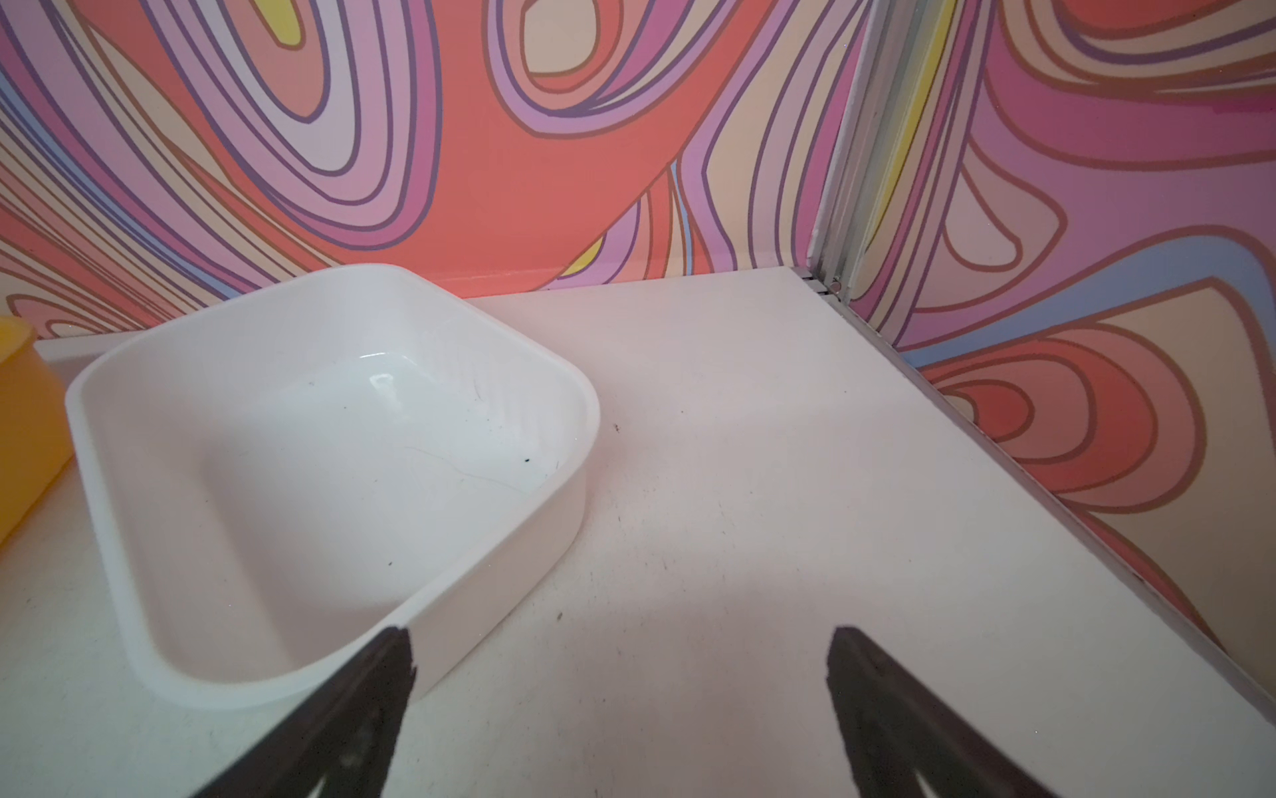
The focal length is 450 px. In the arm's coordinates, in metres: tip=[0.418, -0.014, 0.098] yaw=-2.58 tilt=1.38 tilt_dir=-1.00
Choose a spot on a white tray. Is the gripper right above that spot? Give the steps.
White tray: at (334, 444)
Spot straight below the gripper: (615, 784)
Offset right in the picture ~ -0.164 m
Offset up in the picture ~ 0.149 m
Picture right, in the arm's axes = (cos(yaw), sin(yaw)) = (cos(-2.58), sin(-2.58)) = (-0.846, -0.533)
Picture up, in the arm's axes = (-sin(yaw), cos(yaw)) = (0.533, -0.846)
Move = offset right * picture right + offset up * picture up = -0.164 * (-0.846, -0.533) + 0.149 * (0.533, -0.846) = (0.218, -0.039) m
New position = tip + move = (0.418, -0.014) + (0.218, -0.039) = (0.636, -0.053) m
Length of the move = sqrt(0.218**2 + (-0.039)**2) = 0.221 m
Lined up (within 0.02 m)? 0.221 >= 0.02, so no
